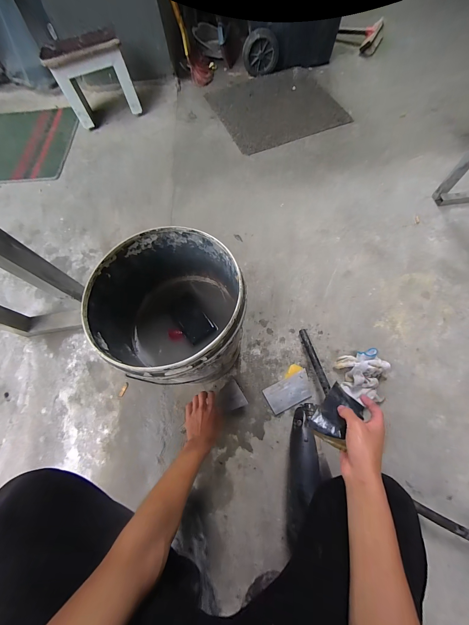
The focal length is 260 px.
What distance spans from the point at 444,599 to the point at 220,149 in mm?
1536

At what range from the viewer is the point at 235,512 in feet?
2.107

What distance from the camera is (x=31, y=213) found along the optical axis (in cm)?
103.1

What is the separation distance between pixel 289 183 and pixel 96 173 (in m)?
0.817

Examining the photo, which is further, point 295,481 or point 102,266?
point 295,481

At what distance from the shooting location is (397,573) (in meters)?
0.303

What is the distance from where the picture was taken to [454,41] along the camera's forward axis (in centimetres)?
135.9

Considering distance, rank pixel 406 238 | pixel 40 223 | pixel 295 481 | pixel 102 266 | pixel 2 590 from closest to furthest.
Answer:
pixel 2 590 < pixel 102 266 < pixel 295 481 < pixel 406 238 < pixel 40 223

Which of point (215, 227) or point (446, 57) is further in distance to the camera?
point (446, 57)

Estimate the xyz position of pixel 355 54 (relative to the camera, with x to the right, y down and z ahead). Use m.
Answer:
(0.648, -1.388, 1.371)

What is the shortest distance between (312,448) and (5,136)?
70.15 inches

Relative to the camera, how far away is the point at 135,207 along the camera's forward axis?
100.2cm

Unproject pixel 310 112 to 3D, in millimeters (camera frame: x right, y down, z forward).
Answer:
(352, -925, 1178)

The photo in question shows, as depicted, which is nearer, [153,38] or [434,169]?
[434,169]

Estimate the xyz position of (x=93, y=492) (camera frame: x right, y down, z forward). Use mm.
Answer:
(-224, 286, 404)

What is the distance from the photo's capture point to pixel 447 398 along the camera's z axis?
0.712 meters

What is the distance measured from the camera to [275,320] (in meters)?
0.828

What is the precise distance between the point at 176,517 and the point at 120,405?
44.2cm

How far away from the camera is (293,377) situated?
754 millimetres

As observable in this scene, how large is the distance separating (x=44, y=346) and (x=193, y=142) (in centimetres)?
102.4

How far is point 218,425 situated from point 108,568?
1.123 ft

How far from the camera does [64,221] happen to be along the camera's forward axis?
1.000 metres

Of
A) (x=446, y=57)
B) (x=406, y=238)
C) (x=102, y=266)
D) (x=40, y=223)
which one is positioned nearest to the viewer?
(x=102, y=266)
